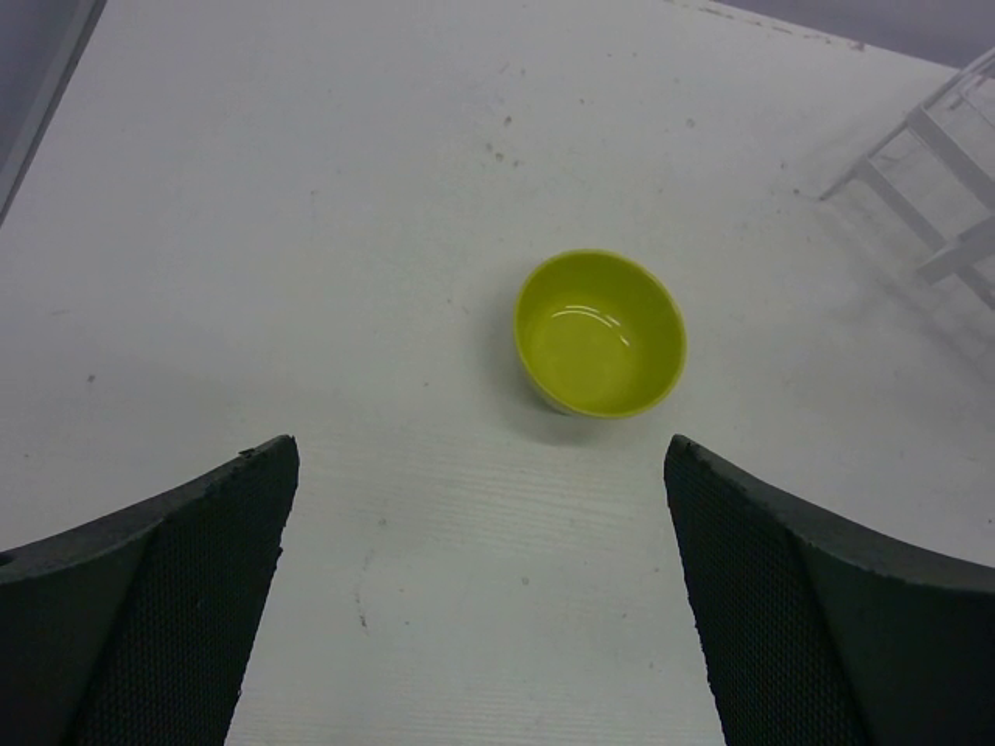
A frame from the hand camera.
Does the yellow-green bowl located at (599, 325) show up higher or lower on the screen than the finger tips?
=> The yellow-green bowl located at (599, 325) is higher in the picture.
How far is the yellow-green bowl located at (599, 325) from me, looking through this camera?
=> Its depth is about 42.2 centimetres.
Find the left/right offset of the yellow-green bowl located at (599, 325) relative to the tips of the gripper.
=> I'd say 7.4 centimetres to the right.
